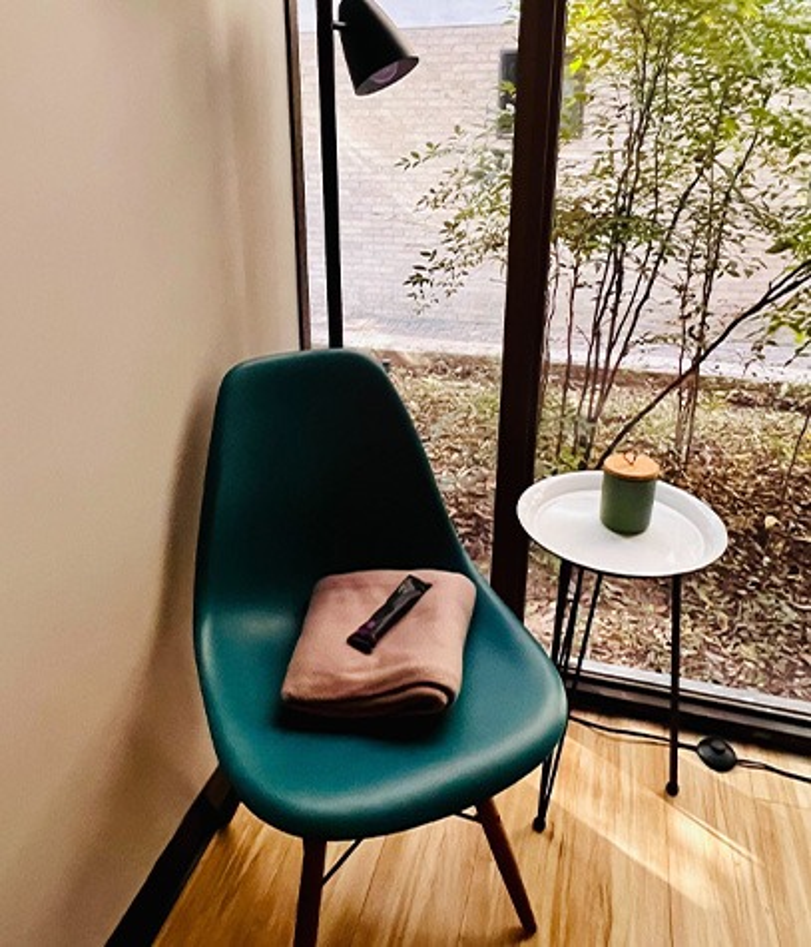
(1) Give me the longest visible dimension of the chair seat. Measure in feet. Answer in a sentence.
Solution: In the real world, the longest dimension of the chair seat is about 1.4 feet.
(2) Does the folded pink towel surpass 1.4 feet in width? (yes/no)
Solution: no
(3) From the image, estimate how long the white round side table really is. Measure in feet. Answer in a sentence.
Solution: In the real world, the longest dimension of the white round side table is about 1.7 feet.
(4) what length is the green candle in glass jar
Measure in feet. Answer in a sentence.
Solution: Physically, the green candle in glass jar is about 0.4 feet in length.
